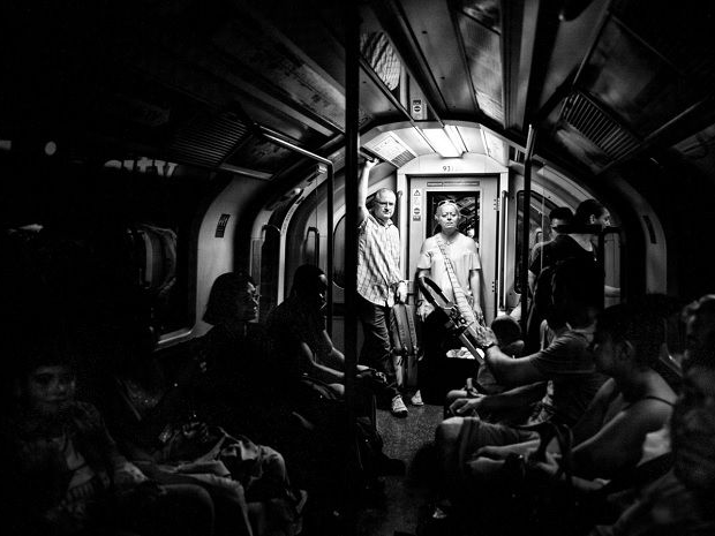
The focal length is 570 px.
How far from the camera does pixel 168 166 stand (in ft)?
9.61

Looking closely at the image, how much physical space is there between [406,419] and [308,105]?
3.06 metres

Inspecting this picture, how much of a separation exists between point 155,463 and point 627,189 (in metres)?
3.49

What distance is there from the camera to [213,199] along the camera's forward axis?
3.53 m

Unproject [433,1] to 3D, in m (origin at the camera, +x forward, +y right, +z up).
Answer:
(2.57, 0.34, 1.21)

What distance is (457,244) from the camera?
6347 millimetres

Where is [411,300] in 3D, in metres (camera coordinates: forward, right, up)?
(6.46, 0.61, -0.37)

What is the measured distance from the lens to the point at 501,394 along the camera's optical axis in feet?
9.91

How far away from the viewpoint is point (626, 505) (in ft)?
5.71

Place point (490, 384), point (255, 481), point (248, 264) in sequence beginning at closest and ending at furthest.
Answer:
point (255, 481) < point (490, 384) < point (248, 264)

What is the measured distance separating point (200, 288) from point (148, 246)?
0.47 metres

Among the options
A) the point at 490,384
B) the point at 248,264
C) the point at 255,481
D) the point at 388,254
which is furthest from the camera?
the point at 388,254

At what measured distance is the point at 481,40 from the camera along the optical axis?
115 inches

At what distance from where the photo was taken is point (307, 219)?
5336 mm

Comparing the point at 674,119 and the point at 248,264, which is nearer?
the point at 674,119

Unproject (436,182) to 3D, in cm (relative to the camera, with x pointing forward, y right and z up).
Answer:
(664, 93, 100)

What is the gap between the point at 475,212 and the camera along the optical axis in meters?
6.59

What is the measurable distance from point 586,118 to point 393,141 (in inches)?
97.0

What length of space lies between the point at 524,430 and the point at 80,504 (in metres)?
1.84

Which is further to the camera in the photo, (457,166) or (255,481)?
(457,166)

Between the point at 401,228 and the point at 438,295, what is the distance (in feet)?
3.79

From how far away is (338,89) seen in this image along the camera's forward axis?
381 cm

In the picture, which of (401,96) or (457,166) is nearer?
(401,96)
